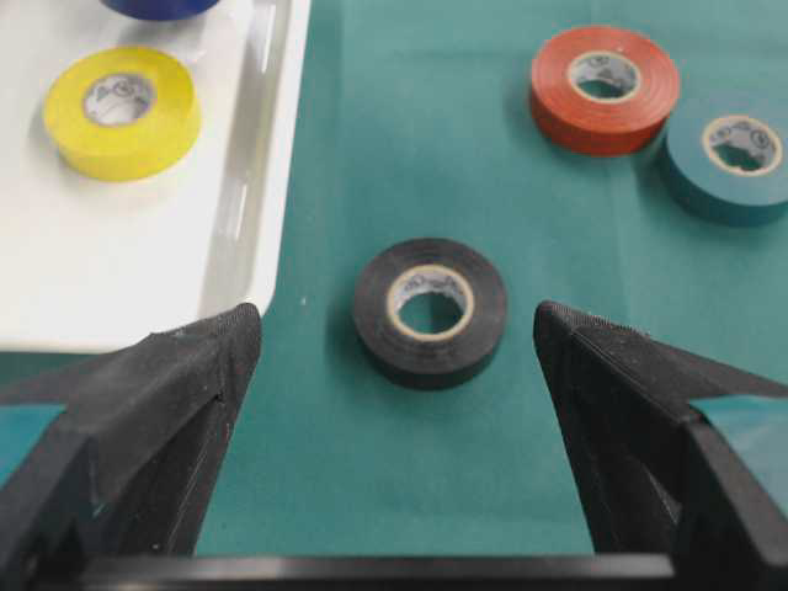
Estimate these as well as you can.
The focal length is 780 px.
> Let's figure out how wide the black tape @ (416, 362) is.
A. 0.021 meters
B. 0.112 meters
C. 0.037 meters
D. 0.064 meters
D.
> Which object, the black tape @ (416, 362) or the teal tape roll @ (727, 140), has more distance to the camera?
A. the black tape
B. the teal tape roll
B.
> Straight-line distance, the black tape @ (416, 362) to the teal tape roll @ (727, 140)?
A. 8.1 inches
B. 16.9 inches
A.
